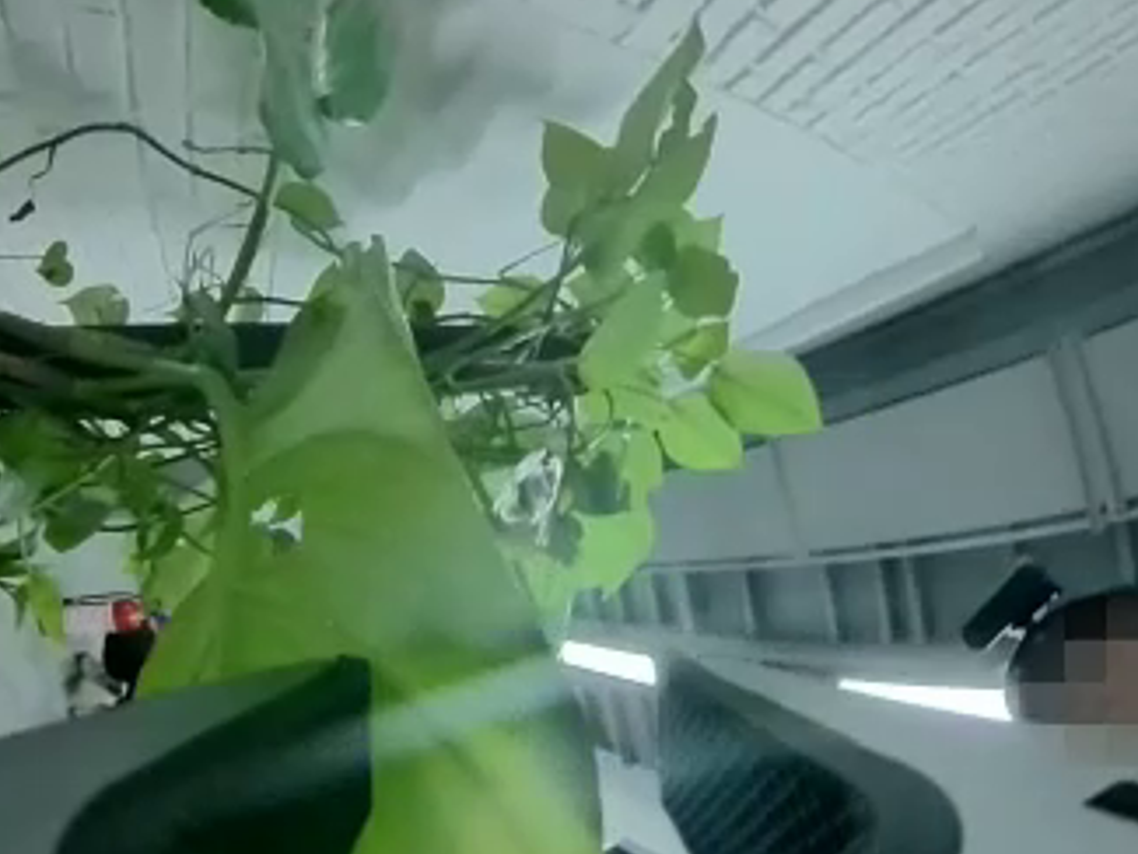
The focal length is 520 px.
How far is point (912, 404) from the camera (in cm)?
178.1
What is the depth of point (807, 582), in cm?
260.1
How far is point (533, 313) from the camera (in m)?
0.56
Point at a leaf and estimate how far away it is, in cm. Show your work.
Location: (758, 390)
Opposite edges: (712, 393), (814, 393)
Size in pixels = 814 − 712 = 102 px
Actual size ≈ 13.0 cm
Distance from the camera = focal length × actual size / size in pixels = 520 × 13.0 / 102 = 66.3 cm
